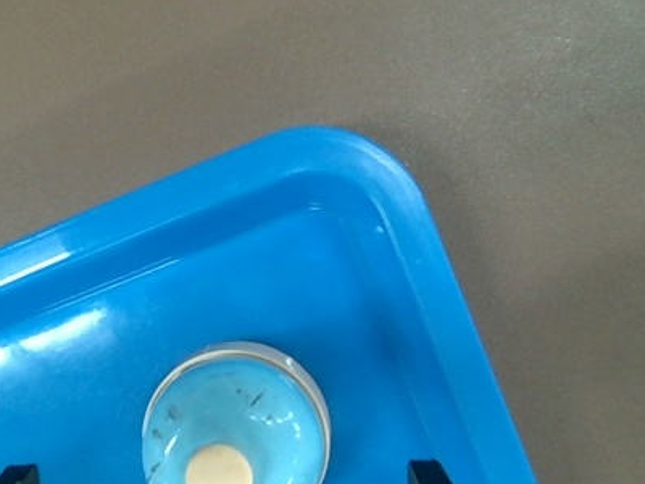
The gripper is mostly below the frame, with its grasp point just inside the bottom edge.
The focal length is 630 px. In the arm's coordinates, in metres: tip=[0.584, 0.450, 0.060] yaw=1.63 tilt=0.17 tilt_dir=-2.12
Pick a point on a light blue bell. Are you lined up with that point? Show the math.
Light blue bell: at (234, 444)
Going straight down, the gripper lands at: (235, 451)
Gap right in the picture ~ -0.001 m
Gap up in the picture ~ 0.000 m
Picture right, in the arm's axes = (cos(yaw), sin(yaw)) = (cos(1.63), sin(1.63)) = (-0.059, 0.998)
Picture up, in the arm's axes = (-sin(yaw), cos(yaw)) = (-0.998, -0.059)
Move = gap right * picture right + gap up * picture up = -0.001 * (-0.059, 0.998) + 0.000 * (-0.998, -0.059) = (0.000, -0.001) m
Target = tip + move = (0.584, 0.450) + (0.000, -0.001) = (0.584, 0.449) m
Distance to move = sqrt(0.000**2 + (-0.001)**2) = 0.001 m
Lined up (within 0.02 m)? 0.001 < 0.02, so yes
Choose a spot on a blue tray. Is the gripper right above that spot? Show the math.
Blue tray: at (421, 228)
Going straight down, the gripper lands at: (235, 451)
Gap right in the picture ~ 0.054 m
Gap up in the picture ~ 0.064 m
Picture right, in the arm's axes = (cos(yaw), sin(yaw)) = (cos(1.63), sin(1.63)) = (-0.059, 0.998)
Picture up, in the arm's axes = (-sin(yaw), cos(yaw)) = (-0.998, -0.059)
Move = gap right * picture right + gap up * picture up = 0.054 * (-0.059, 0.998) + 0.064 * (-0.998, -0.059) = (-0.067, 0.050) m
Target = tip + move = (0.584, 0.450) + (-0.067, 0.050) = (0.517, 0.500) m
Distance to move = sqrt((-0.067)**2 + 0.050**2) = 0.084 m
Lined up (within 0.02 m)? 0.084 >= 0.02, so no
